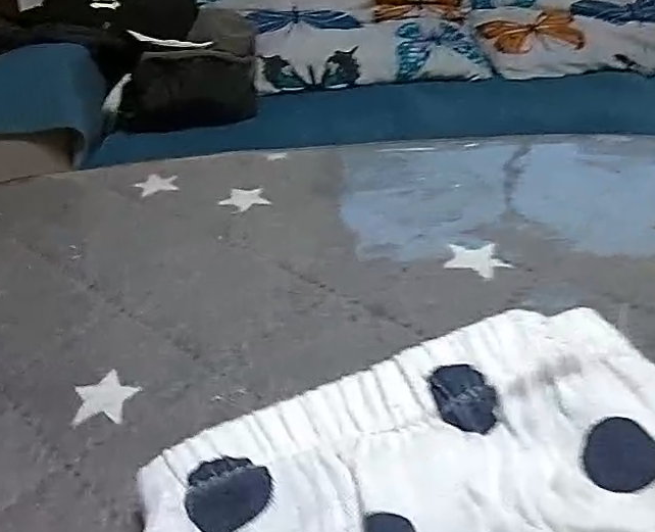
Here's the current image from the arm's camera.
Query: Who is nearer to the camera, the surface at (498, 351) or the surface at (295, 375)?
Result: The surface at (498, 351)
Query: Am I right that the surface at (207, 376) is closer to the camera than the surface at (143, 294), or not? Answer yes or no.
Result: Yes
Query: Which of the surface at (199, 87) and the surface at (601, 325) is the camera farther from?
Result: The surface at (199, 87)
Query: From the camera, how far is the surface at (145, 367)? Roughly is fine.
Result: Roughly 230mm
